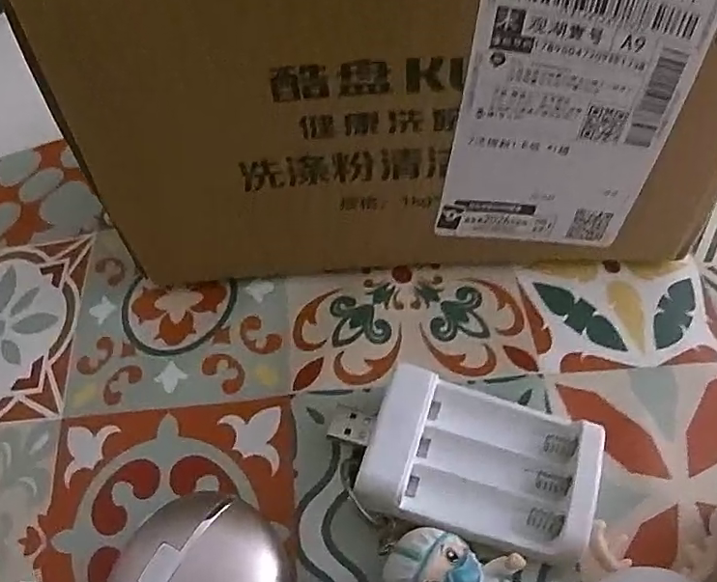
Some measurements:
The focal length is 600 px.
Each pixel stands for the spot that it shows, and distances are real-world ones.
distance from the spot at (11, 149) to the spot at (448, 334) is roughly 296 mm
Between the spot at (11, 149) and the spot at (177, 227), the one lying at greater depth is the spot at (11, 149).
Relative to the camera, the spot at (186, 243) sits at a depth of 214 mm.
